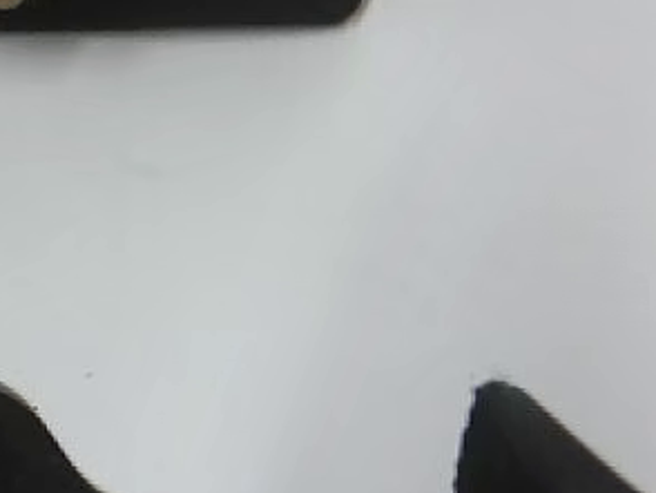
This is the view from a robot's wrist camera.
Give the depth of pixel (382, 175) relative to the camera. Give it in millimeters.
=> Approx. 391 millimeters.
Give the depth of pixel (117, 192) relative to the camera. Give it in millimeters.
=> Approx. 385 millimeters.
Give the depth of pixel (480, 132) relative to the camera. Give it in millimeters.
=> Approx. 399 millimeters.
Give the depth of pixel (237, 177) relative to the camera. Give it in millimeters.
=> Approx. 389 millimeters.
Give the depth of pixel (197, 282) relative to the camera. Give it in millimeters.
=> Approx. 372 millimeters.
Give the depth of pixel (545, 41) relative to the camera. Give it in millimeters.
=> Approx. 416 millimeters.
